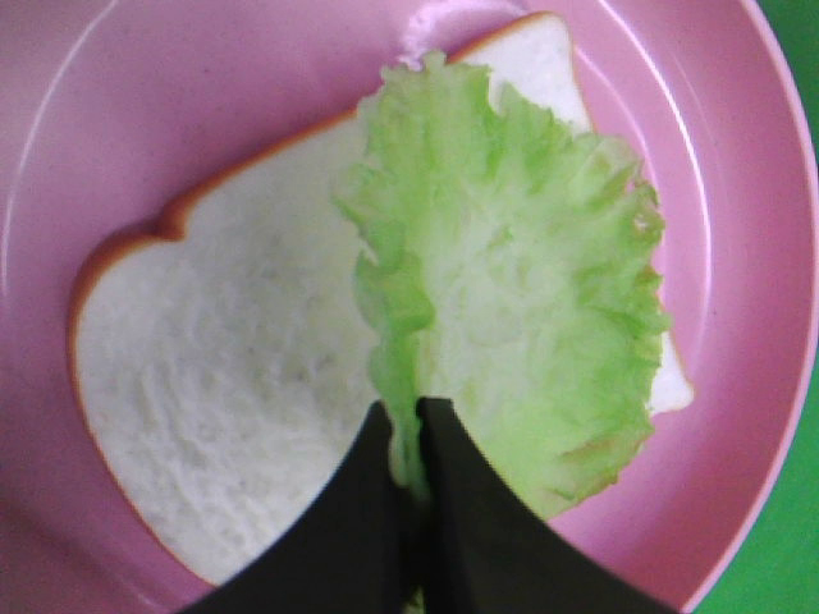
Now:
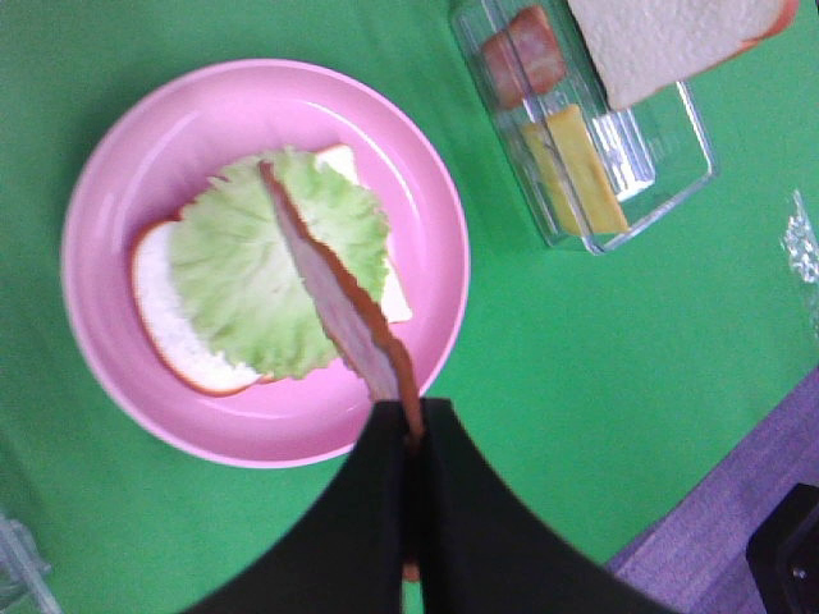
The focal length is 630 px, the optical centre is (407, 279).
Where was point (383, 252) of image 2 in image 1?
[649, 276]
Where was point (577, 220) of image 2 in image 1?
out of view
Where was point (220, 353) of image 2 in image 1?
hidden
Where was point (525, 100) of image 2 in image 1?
out of view
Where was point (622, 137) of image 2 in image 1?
out of view
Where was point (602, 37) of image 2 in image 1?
out of view
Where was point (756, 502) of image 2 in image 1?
out of view
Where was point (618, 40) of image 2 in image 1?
out of view
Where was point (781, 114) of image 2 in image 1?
out of view
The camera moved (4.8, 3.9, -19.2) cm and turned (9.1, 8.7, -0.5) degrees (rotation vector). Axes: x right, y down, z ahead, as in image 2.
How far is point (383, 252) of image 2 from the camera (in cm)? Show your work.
In image 1: (649, 276)
Lens distortion: small
Without the rotation = (649, 276) rotated by (-9.1, -8.7, 0.5) degrees = (546, 377)
Parallax in x = 546 − 383 = 163 px
Pixels from centre = 546 − 407 = 139 px
Depth = (focal length × move right − pixels from centre × move ahead) / parallax = (630 × 4.8 − 139 × (-19.2)) / 163 = (3024 − (-2668.8)) / 163 = 5692.8 / 163 = 34.9 cm
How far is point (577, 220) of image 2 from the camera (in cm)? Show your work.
In image 1: out of view, so can't triangulate
Estimated depth ≈ 39.1 cm
